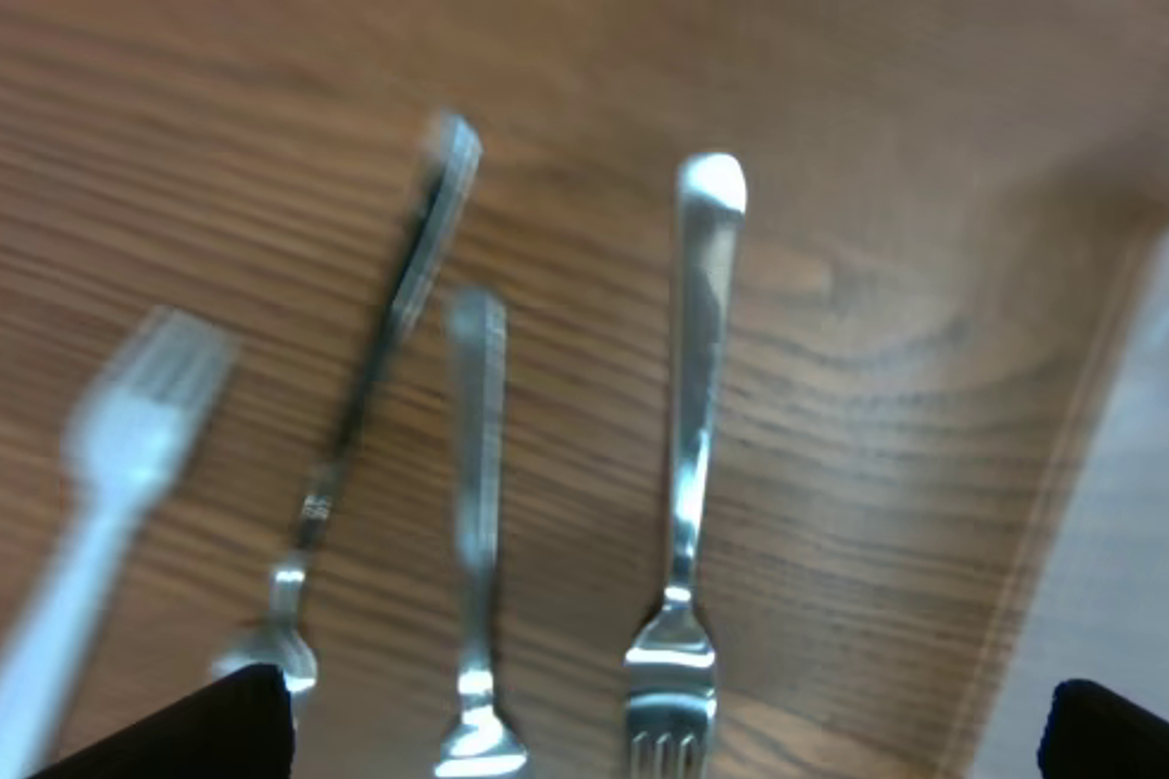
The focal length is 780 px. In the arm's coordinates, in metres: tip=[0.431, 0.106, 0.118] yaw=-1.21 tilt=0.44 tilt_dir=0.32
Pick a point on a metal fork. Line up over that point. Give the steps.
Metal fork: pixel (486, 761)
Spot straight below the gripper: (660, 543)
Offset right in the picture ≈ -0.049 m
Offset up in the picture ≈ -0.062 m
Picture right, in the arm's axes = (cos(yaw), sin(yaw)) = (cos(-1.21), sin(-1.21)) = (0.353, -0.936)
Picture up, in the arm's axes = (-sin(yaw), cos(yaw)) = (0.936, 0.353)
Move = offset right × picture right + offset up × picture up = -0.049 × (0.353, -0.936) + (-0.062) × (0.936, 0.353) = (-0.075, 0.024) m
Target = tip + move = (0.431, 0.106) + (-0.075, 0.024) = (0.356, 0.130) m
Distance to move = √((-0.075)² + 0.024²) = 0.079 m
Lined up already (within 0.02 m)? 0.079 ≥ 0.02, so no
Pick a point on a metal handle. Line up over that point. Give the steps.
Metal handle: pixel (713, 198)
Spot straight below the gripper: (660, 543)
Offset right in the picture ≈ 0.014 m
Offset up in the picture ≈ 0.096 m
Picture right, in the arm's axes = (cos(yaw), sin(yaw)) = (cos(-1.21), sin(-1.21)) = (0.353, -0.936)
Picture up, in the arm's axes = (-sin(yaw), cos(yaw)) = (0.936, 0.353)
Move = offset right × picture right + offset up × picture up = 0.014 × (0.353, -0.936) + 0.096 × (0.936, 0.353) = (0.095, 0.021) m
Target = tip + move = (0.431, 0.106) + (0.095, 0.021) = (0.526, 0.127) m
Distance to move = √(0.095² + 0.021²) = 0.097 m
Lined up already (within 0.02 m)? 0.097 ≥ 0.02, so no
